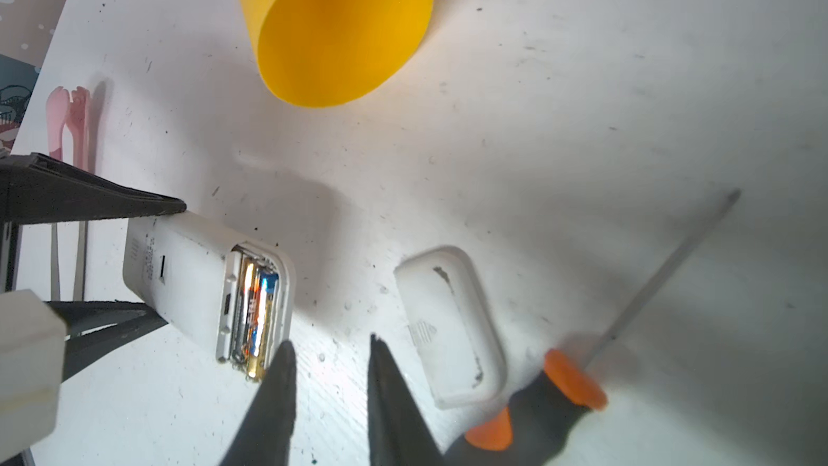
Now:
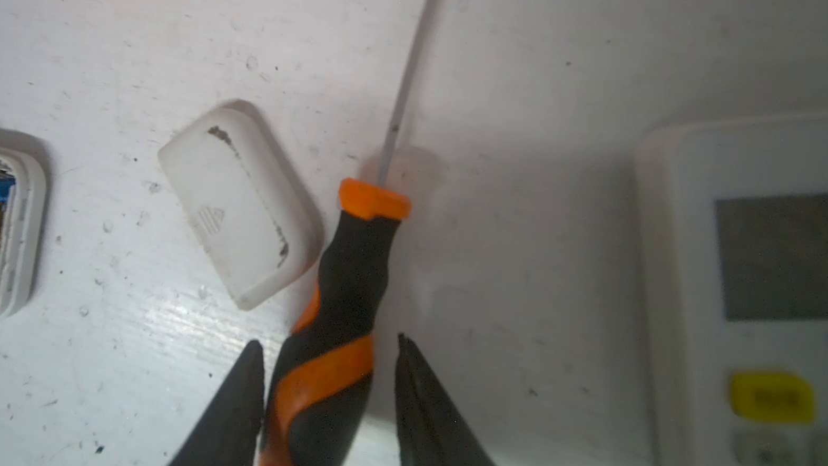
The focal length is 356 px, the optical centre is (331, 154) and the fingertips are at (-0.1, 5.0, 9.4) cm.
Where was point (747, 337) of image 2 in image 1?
out of view
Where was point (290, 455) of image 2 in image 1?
out of view
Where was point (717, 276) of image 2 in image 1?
out of view
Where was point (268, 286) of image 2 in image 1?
[462, 399]
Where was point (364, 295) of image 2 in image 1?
[539, 452]
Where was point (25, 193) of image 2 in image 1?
[284, 286]
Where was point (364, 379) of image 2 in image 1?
out of view
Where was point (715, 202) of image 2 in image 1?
out of view
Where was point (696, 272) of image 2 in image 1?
out of view
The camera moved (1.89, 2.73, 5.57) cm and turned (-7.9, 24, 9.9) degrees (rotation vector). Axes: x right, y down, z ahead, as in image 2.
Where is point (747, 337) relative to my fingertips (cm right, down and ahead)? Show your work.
Match in image 1: out of view, so can't triangulate
Depth by eye ≈ 7.7 cm
Right of the camera ≈ 9.1 cm
Down from the camera ≈ 3.7 cm
From the fingertips = (right, down, depth) - fingertips = (9.1, 3.7, 7.7) - (-0.1, 5.0, 9.4) = (9.2, -1.3, -1.7) cm
Would the fingertips close on that exact spot? no
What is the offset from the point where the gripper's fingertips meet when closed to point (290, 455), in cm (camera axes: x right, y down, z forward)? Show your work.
Match in image 1: out of view, so can't triangulate
Depth by eye ≈ 7.7 cm
Right of the camera ≈ -0.9 cm
Down from the camera ≈ 6.1 cm
From the fingertips = (right, down, depth) - fingertips = (-0.9, 6.1, 7.7) - (-0.1, 5.0, 9.4) = (-0.8, 1.1, -1.7) cm
Would the fingertips close on that exact spot? yes
